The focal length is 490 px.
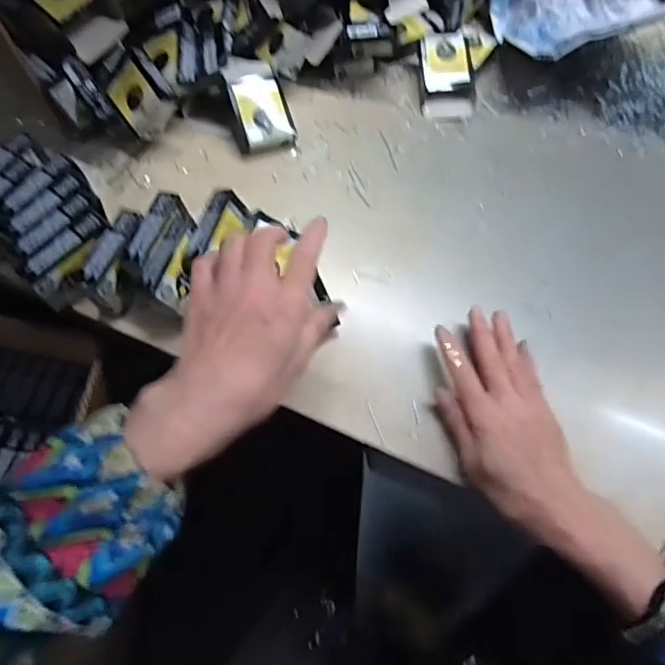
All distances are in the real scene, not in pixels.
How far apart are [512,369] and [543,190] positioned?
8.17 inches

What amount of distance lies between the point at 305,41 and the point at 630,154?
38.0 centimetres

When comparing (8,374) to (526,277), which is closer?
(526,277)

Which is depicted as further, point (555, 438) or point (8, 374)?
point (8, 374)

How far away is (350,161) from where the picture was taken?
0.498 m

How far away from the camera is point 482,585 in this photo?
0.411 metres

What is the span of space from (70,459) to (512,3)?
2.148 ft

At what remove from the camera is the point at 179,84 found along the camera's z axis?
459 millimetres

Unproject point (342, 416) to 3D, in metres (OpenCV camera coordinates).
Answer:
(0.009, 0.062, 0.405)

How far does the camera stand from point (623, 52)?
1.641ft

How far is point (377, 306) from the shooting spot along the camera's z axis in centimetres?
44.1

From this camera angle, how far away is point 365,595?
446 mm

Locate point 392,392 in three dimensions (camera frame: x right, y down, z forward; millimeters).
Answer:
(51, 45, 415)

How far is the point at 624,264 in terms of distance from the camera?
0.445m

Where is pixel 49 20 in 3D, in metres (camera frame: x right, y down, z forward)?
(-0.259, -0.287, 0.427)

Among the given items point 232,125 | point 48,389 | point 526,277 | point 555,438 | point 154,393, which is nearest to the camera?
point 154,393

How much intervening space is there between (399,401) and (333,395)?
2.09 inches

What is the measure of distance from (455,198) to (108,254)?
320 mm

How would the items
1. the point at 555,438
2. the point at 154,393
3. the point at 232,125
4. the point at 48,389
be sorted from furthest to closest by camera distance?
the point at 48,389 > the point at 232,125 > the point at 555,438 > the point at 154,393

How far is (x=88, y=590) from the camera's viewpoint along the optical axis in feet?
0.831

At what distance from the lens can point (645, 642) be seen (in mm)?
316

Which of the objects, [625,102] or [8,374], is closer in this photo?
[625,102]

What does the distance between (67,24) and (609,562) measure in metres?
0.615
